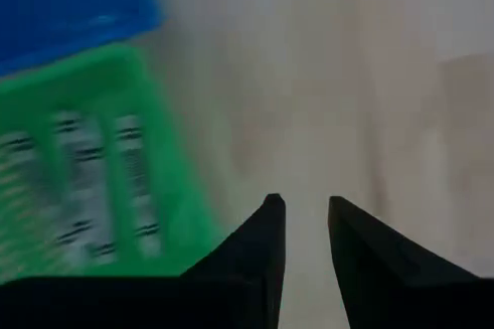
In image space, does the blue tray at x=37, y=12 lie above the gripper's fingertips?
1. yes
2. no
1
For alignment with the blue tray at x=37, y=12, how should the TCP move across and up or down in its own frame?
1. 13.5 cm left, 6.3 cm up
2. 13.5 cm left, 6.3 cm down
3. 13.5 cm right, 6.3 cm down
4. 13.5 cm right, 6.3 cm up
1
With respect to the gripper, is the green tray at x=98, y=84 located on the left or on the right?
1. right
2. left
2
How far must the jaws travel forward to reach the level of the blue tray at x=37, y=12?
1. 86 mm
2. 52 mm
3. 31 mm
1
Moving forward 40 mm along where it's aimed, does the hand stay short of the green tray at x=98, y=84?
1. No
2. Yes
2
